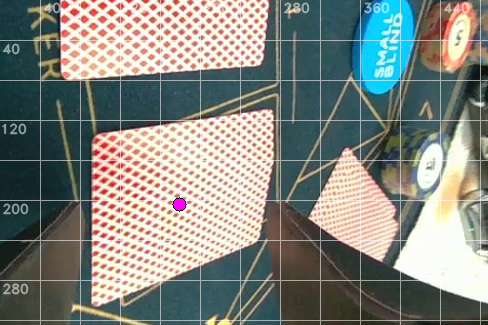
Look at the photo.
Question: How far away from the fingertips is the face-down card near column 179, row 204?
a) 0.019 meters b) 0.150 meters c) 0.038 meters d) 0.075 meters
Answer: c

